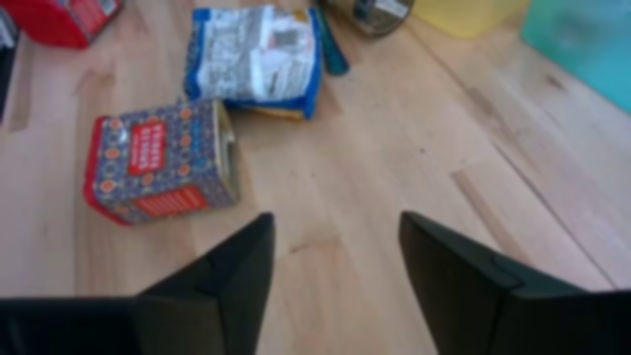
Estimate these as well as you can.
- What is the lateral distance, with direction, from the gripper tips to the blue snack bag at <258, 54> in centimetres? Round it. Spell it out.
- Left by five centimetres
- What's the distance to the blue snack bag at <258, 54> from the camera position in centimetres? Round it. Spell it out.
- Twenty-four centimetres
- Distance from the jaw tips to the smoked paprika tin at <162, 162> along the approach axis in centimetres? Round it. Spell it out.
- Eight centimetres
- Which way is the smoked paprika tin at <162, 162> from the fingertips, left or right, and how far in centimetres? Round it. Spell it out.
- Left by ten centimetres
